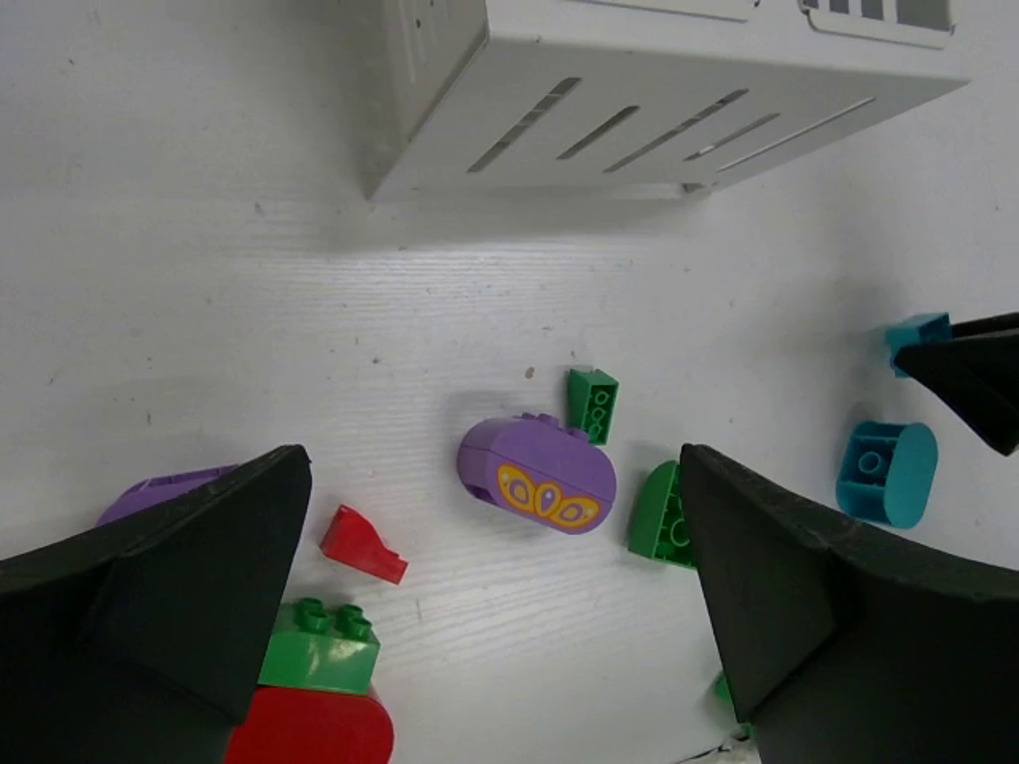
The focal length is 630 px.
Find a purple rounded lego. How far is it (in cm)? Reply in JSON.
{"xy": [526, 465], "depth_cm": 25.1}
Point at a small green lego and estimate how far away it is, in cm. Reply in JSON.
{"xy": [324, 651], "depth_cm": 21.6}
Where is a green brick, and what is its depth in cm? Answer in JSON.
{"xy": [659, 537], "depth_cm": 29.8}
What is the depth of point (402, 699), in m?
0.260
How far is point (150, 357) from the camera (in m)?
0.222
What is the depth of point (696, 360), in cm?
32.8
